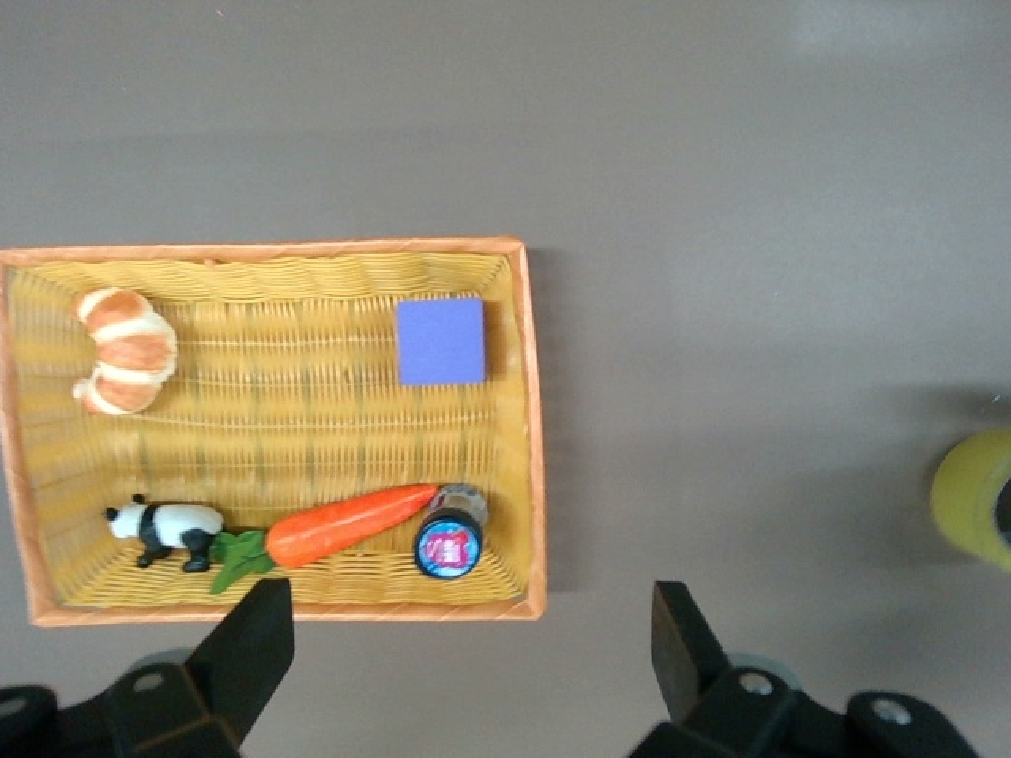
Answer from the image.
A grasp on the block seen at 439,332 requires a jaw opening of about 6.2 centimetres.
